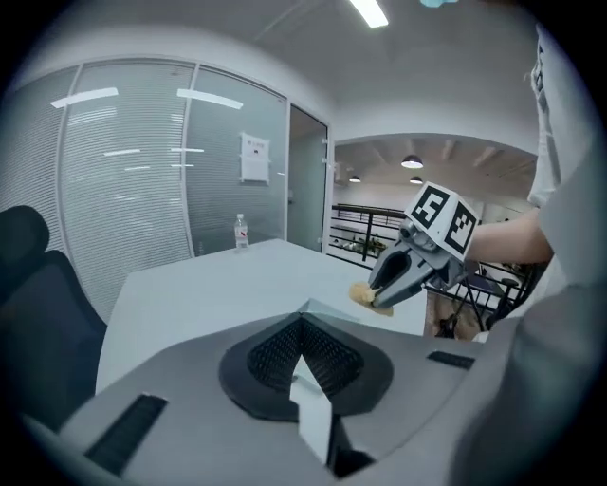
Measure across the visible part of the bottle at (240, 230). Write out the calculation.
Real span ≈ 18.2 cm
Edge pixels: (239, 213), (242, 247)
Span in pixels = √((242 - 239)² + (247 - 213)²) = 34 px
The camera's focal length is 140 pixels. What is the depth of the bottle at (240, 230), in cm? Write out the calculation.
Depth = focal length · real span / span in pixels = 140 · 18.2 / 34 = 74.9 cm
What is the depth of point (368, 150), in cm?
237.1
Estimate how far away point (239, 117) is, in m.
0.957
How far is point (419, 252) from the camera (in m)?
0.169
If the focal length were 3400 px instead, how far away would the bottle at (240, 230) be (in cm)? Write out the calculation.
Depth = focal length · real span / span in pixels = 3400 · 18.2 / 34 = 1820.0 cm
